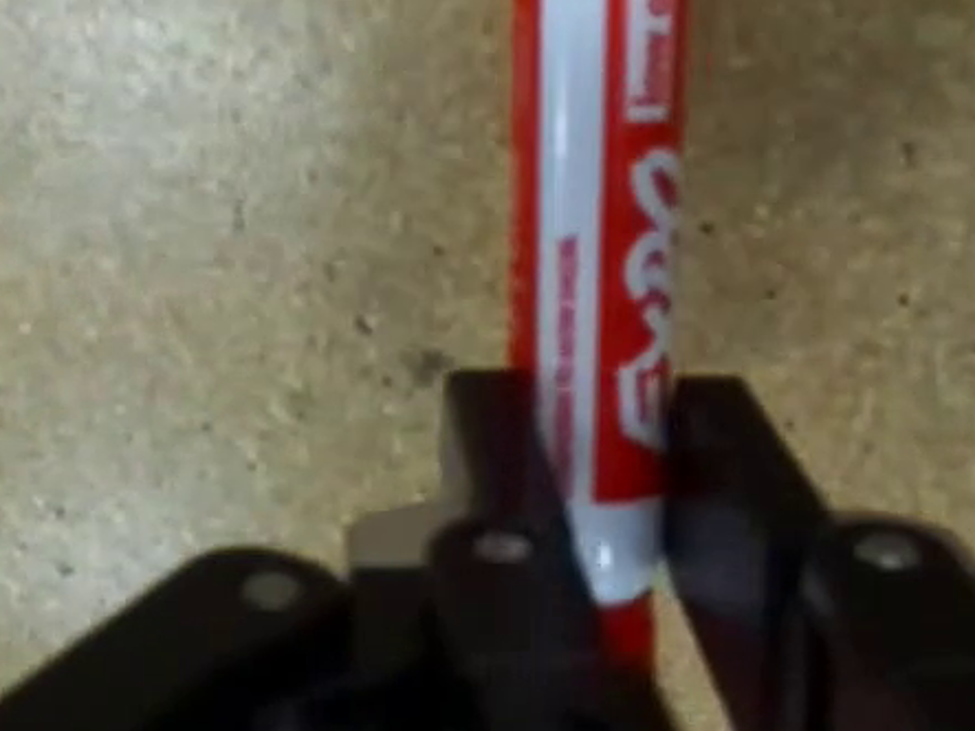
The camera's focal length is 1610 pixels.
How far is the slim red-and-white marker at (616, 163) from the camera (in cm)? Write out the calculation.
True size ≈ 1.6 cm
Endpoints: (511, 162), (679, 164)
Size in pixels = sqrt((679 - 511)^2 + (164 - 162)^2) = 168 px
Distance = focal length * true size / size in pixels = 1610 * 1.6 / 168 = 15.3 cm
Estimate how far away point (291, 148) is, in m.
0.199
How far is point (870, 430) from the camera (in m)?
0.210
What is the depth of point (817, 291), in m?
0.199
